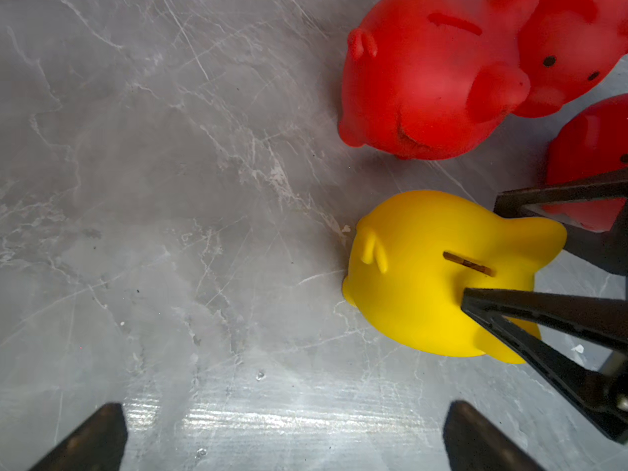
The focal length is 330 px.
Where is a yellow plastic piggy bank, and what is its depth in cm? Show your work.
Position in the image: (433, 245)
Endpoints: (430, 352), (469, 201)
Apparent size = sqrt((469 - 430)**2 + (352 - 201)**2) = 156 px
Real size ~ 8.8 cm
Distance from the camera = focal length * real size / apparent size = 330 * 8.8 / 156 = 18.6 cm
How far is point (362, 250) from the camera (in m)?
0.20
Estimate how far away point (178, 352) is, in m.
0.24
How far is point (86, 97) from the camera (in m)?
0.25
